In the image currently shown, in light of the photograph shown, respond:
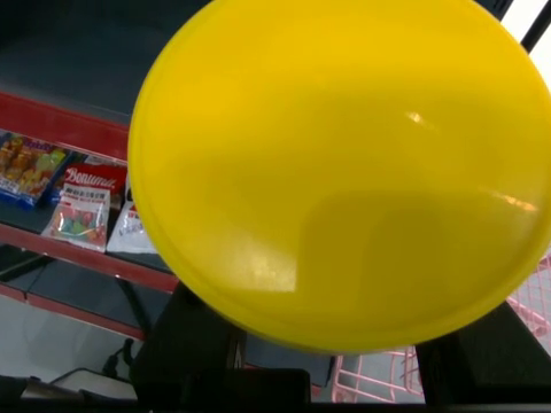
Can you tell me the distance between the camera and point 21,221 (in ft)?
2.50

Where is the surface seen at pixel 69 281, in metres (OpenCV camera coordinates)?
(-0.594, 0.217, 1.120)

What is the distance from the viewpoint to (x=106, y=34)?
0.43 meters

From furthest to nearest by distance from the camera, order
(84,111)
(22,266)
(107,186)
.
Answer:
(22,266) → (107,186) → (84,111)

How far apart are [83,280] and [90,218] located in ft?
1.52

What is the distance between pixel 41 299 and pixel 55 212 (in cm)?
49.8

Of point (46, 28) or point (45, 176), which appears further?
point (45, 176)

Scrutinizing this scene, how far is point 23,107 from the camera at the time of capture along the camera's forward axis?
0.38 m

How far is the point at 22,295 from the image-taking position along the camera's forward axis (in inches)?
43.80

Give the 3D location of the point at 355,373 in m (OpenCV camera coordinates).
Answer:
(0.216, 0.455, 1.027)

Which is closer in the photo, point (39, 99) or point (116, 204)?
point (39, 99)

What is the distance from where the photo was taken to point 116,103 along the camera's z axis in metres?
0.37

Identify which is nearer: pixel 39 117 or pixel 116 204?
pixel 39 117

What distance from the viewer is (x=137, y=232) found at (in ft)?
2.42

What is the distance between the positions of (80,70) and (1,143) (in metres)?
0.56

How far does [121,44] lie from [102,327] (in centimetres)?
93.1

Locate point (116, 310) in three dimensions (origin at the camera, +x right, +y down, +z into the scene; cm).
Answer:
(-44.8, 29.3, 109.0)

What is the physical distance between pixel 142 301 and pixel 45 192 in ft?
1.43

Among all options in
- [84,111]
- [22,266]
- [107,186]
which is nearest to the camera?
[84,111]

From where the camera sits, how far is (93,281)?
44.11 inches

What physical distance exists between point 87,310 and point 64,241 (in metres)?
0.43

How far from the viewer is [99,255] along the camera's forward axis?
2.448 ft

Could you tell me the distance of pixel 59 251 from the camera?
2.543 ft
